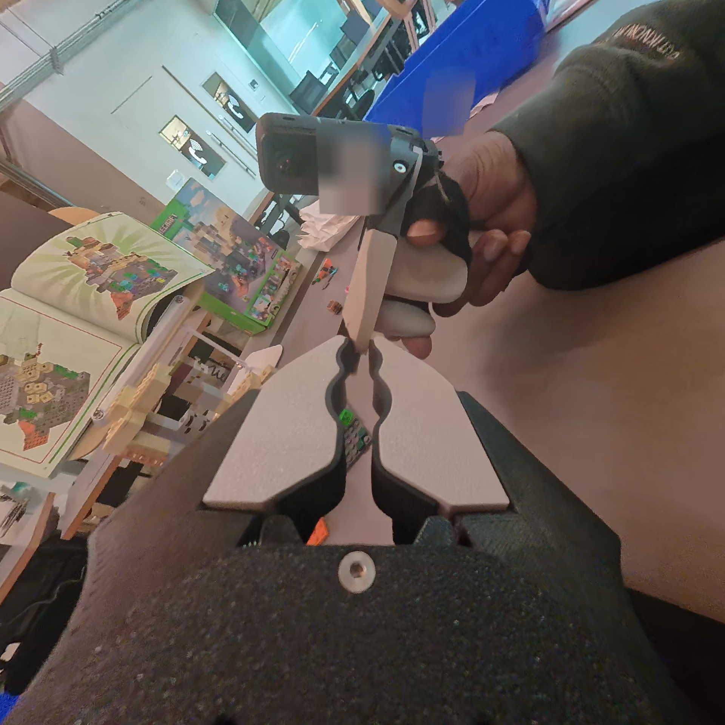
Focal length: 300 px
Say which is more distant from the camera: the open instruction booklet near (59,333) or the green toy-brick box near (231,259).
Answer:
green toy-brick box
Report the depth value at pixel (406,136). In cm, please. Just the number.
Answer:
16.7
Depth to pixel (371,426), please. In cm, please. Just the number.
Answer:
29.0
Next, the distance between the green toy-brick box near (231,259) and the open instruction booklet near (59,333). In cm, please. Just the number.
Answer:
30.7
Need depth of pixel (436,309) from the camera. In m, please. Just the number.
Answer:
0.226
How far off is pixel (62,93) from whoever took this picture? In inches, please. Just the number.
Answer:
139.2
